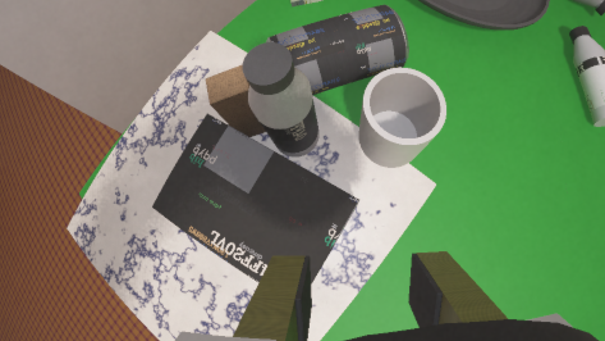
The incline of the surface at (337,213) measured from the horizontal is 0°.
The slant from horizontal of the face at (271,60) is 0°.
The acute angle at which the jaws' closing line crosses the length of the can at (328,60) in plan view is 19°.
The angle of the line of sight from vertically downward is 14°.
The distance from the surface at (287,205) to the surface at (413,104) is 6 inches.
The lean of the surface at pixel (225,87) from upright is 90°.
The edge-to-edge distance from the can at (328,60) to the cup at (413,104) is 1 inch.
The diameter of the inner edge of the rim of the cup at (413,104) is 2 inches.
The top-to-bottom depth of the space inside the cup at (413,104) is 3 inches.
